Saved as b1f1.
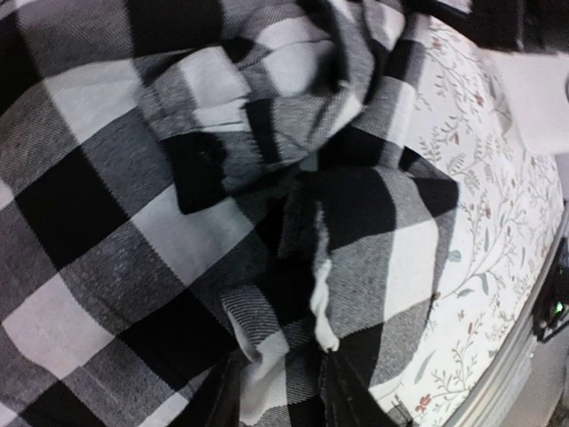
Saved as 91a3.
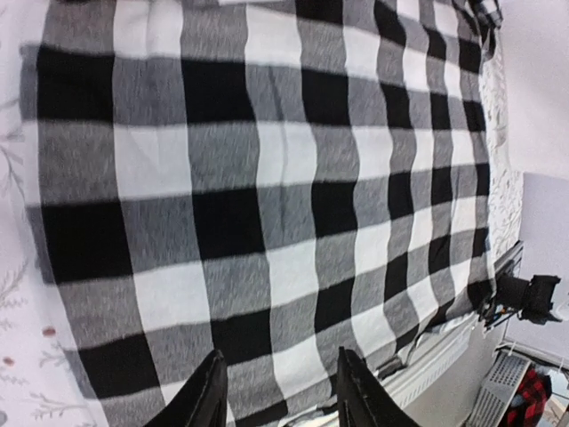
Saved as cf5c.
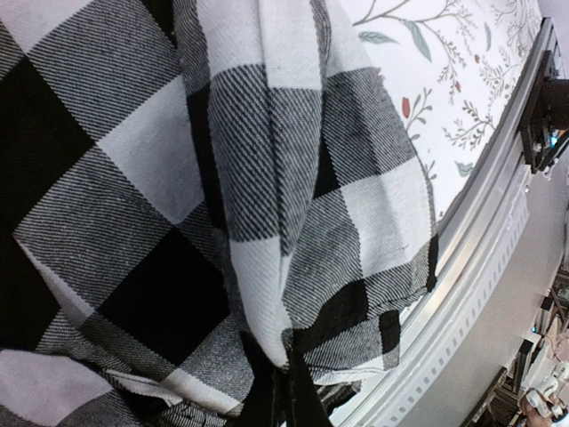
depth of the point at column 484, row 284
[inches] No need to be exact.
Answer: around 9 in
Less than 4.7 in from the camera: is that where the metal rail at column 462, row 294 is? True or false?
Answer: false
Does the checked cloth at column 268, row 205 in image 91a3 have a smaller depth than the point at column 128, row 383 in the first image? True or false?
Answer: false
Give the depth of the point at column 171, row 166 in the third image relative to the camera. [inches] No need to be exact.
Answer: around 4 in
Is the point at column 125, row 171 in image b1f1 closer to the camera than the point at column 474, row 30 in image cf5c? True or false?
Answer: true
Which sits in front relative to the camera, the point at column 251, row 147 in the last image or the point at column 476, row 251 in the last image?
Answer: the point at column 251, row 147 in the last image
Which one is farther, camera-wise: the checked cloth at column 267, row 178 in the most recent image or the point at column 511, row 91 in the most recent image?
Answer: the point at column 511, row 91 in the most recent image
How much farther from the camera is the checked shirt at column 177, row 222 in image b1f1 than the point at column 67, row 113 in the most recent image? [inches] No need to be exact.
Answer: 2 in
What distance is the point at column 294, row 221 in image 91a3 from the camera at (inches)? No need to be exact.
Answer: around 8 in
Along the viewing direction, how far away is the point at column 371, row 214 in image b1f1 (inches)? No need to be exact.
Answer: around 4 in
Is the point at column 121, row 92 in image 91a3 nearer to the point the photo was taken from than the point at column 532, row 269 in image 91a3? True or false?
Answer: true
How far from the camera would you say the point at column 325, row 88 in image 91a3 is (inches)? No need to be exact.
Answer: around 8 in
